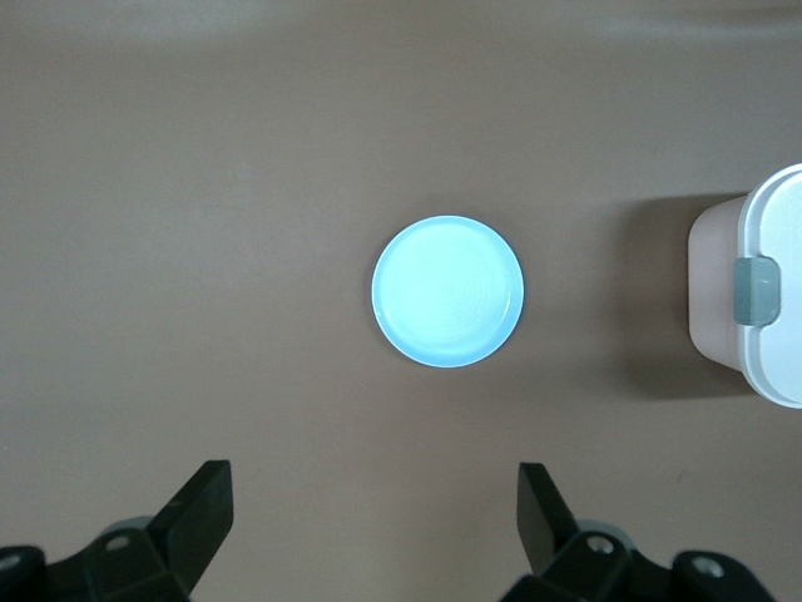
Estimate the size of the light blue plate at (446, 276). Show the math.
Actual span ≈ 18.6 cm
Edges: (372, 291), (523, 291)
Apparent span = 523 - 372 = 151 px
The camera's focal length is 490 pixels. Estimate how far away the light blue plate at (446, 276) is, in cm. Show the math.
Depth = focal length × actual span / apparent span = 490 × 18.6 / 151 = 60.4 cm
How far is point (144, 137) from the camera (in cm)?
59.6
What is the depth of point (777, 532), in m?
0.64
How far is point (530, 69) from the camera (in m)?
0.60
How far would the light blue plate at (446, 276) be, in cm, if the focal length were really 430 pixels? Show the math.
Depth = focal length × actual span / apparent span = 430 × 18.6 / 151 = 53.0 cm
